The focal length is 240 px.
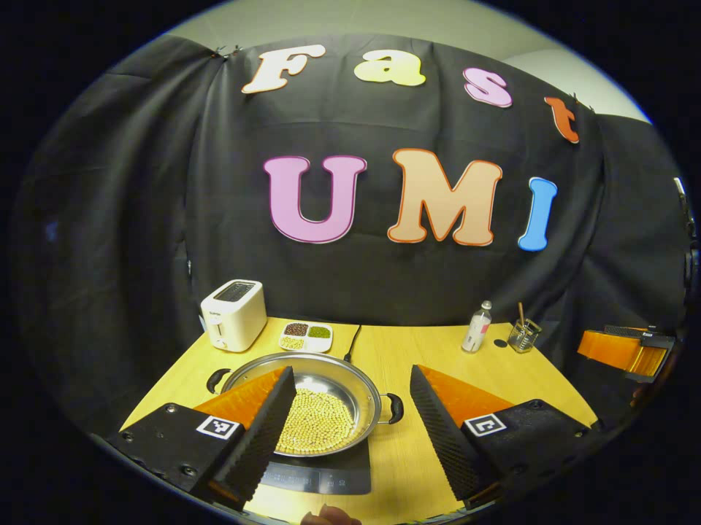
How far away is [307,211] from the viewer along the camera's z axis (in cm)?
65.4

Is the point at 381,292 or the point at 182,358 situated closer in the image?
the point at 182,358

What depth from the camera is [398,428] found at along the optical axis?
0.354 metres

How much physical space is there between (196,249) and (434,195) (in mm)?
822

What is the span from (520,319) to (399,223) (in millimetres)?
563

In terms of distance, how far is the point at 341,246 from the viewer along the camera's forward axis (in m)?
0.687

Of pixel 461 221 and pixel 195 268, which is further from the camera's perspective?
pixel 195 268

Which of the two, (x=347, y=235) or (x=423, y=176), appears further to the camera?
(x=347, y=235)

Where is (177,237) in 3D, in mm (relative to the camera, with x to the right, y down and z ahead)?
(-608, -104, 655)

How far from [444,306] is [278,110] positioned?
914mm

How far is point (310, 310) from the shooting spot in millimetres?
791

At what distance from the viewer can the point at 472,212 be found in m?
0.611

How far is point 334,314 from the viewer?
792 millimetres

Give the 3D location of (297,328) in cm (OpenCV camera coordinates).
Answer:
(-16.9, 23.8, 70.1)

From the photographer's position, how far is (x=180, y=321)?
687mm

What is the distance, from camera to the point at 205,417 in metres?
0.060

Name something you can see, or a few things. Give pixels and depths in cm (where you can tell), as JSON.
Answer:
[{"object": "divided dish", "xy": [307, 337], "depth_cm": 66.1}, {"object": "induction cooktop", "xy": [328, 477]}, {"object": "toaster", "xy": [235, 314], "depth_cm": 52.5}, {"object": "table", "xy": [409, 364]}, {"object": "glass cup", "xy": [524, 335]}, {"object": "pot", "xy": [310, 401], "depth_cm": 37.3}]

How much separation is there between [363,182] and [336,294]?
405mm
